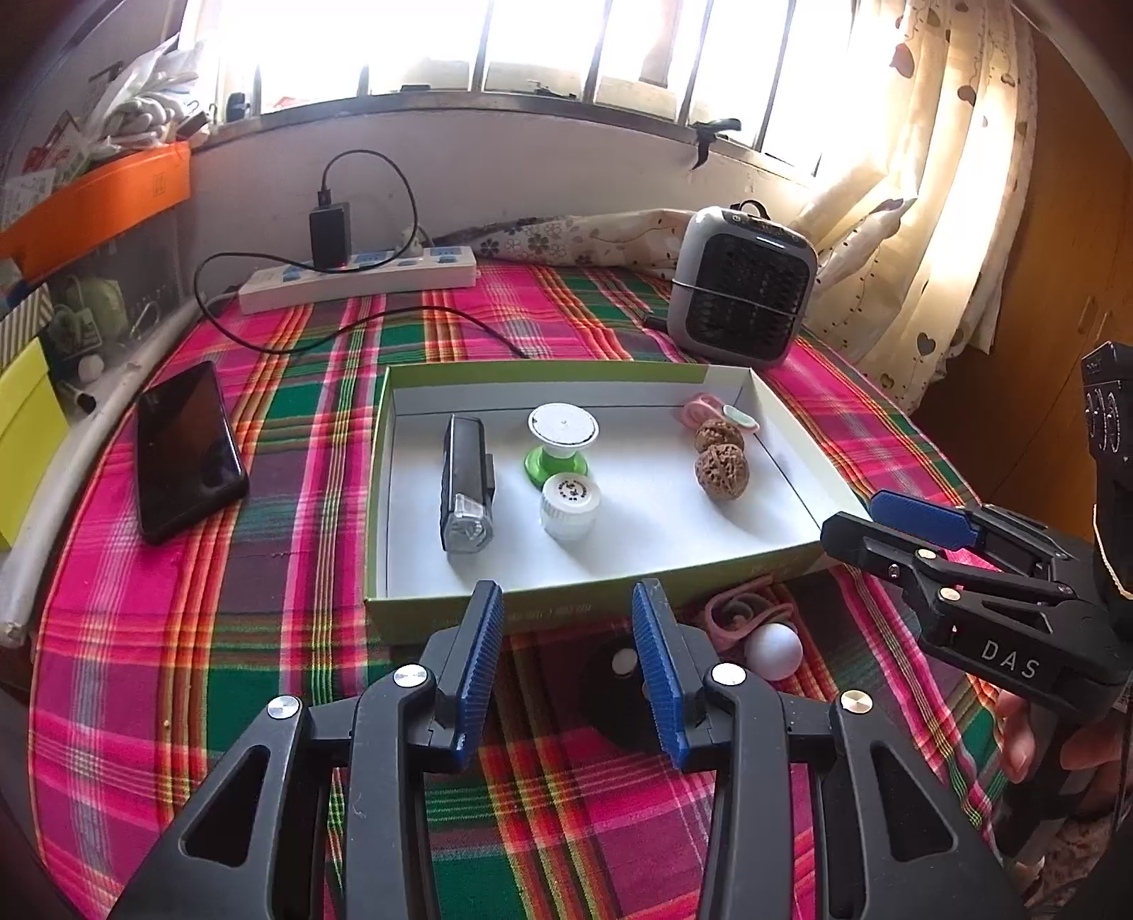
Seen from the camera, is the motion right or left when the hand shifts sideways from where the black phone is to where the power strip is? Right
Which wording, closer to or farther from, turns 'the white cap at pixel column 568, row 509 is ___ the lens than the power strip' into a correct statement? Closer to
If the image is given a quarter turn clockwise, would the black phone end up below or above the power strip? Above
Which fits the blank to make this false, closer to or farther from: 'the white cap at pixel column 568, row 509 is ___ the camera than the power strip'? Farther from
